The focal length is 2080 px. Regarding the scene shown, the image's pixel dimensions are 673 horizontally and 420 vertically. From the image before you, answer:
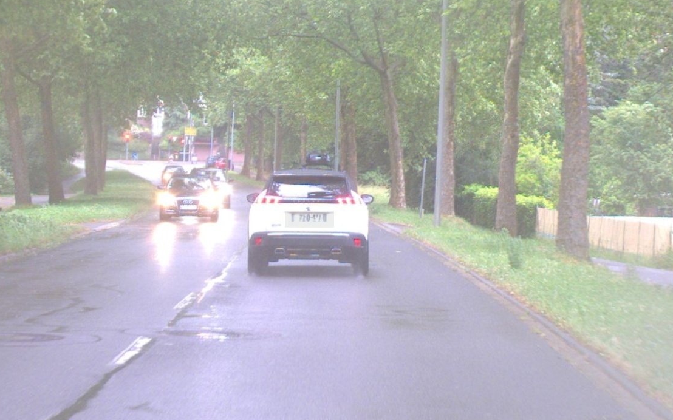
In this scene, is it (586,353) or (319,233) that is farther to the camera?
(319,233)

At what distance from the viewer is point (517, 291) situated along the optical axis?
2699 cm

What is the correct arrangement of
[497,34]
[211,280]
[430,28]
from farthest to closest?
1. [430,28]
2. [497,34]
3. [211,280]

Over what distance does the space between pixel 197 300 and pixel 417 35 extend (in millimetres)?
45036

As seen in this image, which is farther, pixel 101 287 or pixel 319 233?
pixel 319 233

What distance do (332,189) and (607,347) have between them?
11.8 meters

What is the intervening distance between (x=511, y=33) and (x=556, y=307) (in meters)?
33.7

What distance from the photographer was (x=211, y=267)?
29113 millimetres

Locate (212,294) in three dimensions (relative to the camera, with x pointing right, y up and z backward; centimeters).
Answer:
(-151, -101, -2534)

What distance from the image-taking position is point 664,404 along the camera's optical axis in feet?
45.6

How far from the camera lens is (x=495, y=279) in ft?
99.2

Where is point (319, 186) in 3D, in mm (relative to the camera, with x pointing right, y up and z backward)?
(-236, 328, -29228)

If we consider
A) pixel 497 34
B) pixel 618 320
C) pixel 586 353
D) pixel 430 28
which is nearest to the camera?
pixel 586 353

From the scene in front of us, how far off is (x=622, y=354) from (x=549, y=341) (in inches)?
86.9

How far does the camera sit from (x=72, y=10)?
4936 centimetres

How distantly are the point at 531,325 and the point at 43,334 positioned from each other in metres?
5.12

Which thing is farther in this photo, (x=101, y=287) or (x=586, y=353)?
(x=101, y=287)

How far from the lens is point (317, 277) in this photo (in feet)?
96.1

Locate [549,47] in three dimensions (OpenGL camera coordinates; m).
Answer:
(6.42, 4.89, -62.64)

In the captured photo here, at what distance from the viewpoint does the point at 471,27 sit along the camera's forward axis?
61973mm

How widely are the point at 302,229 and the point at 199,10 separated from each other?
4117 cm

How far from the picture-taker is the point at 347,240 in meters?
29.0

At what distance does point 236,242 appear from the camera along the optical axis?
29178mm
